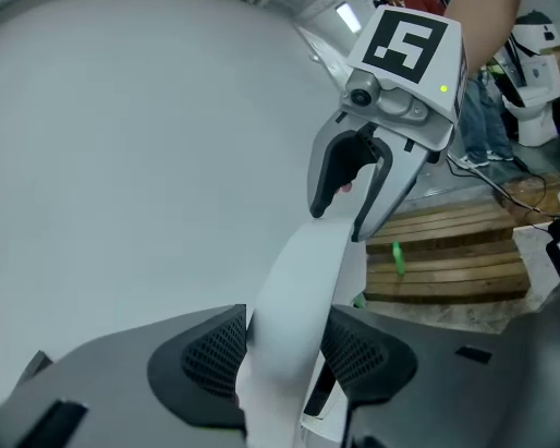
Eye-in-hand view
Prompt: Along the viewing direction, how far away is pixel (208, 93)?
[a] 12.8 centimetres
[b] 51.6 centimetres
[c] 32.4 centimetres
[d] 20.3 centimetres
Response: [b] 51.6 centimetres

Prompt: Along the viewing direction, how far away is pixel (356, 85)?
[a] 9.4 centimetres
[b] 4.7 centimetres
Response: [a] 9.4 centimetres

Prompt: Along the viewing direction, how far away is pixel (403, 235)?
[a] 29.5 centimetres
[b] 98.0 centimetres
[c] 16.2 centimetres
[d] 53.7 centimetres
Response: [b] 98.0 centimetres

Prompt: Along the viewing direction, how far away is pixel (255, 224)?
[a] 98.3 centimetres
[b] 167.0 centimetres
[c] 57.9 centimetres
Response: [c] 57.9 centimetres

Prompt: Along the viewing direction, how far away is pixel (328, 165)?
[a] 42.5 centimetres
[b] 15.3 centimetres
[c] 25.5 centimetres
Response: [b] 15.3 centimetres

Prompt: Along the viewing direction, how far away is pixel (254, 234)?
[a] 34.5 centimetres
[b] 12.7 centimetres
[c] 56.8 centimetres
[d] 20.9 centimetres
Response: [c] 56.8 centimetres

